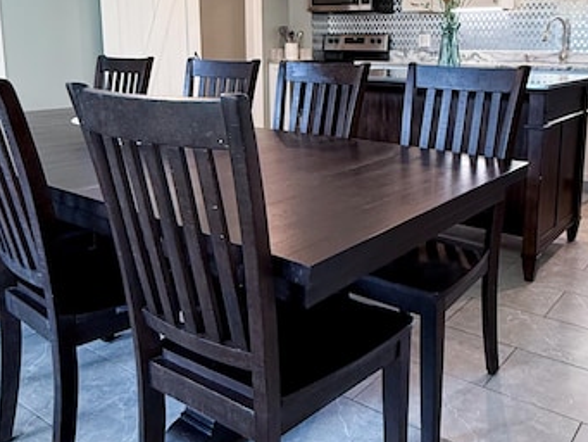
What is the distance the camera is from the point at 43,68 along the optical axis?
4135 millimetres

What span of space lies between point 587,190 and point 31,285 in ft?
13.2

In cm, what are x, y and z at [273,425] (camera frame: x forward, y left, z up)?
(112, 3, -37)

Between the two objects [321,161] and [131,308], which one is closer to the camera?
[131,308]

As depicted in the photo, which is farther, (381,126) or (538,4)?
(538,4)

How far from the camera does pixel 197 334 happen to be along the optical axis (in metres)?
1.18

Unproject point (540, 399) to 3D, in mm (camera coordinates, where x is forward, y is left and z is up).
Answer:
(1898, -811, -577)

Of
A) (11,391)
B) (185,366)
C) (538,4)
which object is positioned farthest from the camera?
(538,4)

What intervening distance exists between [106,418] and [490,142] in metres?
1.55

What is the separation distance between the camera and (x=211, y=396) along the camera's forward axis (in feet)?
3.98

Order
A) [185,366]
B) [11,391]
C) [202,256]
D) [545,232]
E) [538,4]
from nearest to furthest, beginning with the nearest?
[202,256]
[185,366]
[11,391]
[545,232]
[538,4]

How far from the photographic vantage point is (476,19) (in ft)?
16.3

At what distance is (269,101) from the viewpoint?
5.87 metres

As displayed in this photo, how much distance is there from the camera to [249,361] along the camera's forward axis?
1100mm

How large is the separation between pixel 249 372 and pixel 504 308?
1.68 meters

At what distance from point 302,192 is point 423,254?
0.59 meters

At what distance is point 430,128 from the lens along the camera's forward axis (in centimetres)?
214

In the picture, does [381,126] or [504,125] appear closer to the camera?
[504,125]

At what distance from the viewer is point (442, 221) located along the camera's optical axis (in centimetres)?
132

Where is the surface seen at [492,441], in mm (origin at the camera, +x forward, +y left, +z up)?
(1725, -585, -635)

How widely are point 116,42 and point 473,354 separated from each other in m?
3.57

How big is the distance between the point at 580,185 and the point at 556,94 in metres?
0.81

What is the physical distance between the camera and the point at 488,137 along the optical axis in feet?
6.41
